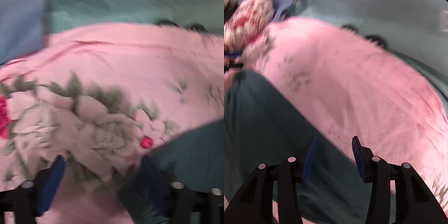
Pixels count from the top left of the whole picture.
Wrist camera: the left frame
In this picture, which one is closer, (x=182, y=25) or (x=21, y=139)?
(x=21, y=139)

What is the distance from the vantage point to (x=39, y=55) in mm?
185

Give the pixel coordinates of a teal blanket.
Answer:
(148,0)

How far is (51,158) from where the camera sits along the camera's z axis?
133mm

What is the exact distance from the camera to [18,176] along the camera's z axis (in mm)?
119

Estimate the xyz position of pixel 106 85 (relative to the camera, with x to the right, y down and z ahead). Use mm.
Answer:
(-7, -34, 181)

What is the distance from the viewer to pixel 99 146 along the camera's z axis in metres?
0.143

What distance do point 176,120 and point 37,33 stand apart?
0.741ft

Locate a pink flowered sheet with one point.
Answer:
[125, 65]

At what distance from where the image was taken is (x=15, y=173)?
0.121m

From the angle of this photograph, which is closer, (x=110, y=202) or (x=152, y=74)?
(x=110, y=202)

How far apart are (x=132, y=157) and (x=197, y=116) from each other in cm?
10.6

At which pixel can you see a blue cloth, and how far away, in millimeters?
[9,19], 156 millimeters

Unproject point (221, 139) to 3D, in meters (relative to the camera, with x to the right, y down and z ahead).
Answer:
(0.140, 0.032, 0.142)

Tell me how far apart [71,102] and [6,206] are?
0.431 ft

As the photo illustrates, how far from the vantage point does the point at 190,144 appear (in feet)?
0.470

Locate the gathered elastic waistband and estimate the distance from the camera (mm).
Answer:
[146,223], 98 mm

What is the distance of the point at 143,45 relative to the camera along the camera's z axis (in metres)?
0.218

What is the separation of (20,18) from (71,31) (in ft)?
0.302

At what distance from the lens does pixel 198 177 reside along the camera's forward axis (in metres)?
0.124
